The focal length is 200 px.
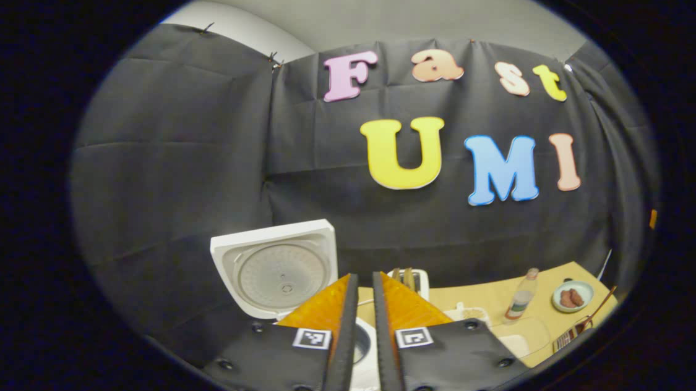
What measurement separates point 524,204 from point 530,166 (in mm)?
198

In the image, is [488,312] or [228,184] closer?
[488,312]

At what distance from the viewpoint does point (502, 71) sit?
548 millimetres

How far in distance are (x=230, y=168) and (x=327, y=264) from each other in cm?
67.3

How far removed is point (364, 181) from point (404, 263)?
450 millimetres

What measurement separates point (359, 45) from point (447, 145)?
804mm

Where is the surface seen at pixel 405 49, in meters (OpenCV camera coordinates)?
(0.279, -0.860, 0.715)

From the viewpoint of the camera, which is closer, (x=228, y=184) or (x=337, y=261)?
(x=228, y=184)

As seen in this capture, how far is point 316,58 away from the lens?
2.841 ft

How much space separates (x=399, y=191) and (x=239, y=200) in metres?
0.712

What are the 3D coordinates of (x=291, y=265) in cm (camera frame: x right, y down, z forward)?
(-12.2, 16.8, 38.1)

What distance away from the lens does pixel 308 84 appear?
2.896ft

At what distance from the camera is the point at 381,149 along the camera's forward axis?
0.796 m

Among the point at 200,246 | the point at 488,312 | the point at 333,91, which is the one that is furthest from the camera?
the point at 333,91

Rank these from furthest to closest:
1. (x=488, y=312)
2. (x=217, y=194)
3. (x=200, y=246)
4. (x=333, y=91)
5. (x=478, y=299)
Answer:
(x=333, y=91) → (x=217, y=194) → (x=200, y=246) → (x=478, y=299) → (x=488, y=312)

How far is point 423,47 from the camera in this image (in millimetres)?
685

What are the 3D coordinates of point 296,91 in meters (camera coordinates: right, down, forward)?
(-0.292, -0.631, 0.904)

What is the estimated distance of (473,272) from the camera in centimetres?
70.9

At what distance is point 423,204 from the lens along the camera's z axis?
76.3 cm

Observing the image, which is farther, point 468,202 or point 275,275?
point 468,202

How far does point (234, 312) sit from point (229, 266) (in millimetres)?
697

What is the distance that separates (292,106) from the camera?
35.76 inches

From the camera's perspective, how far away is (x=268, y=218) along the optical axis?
93.8 cm
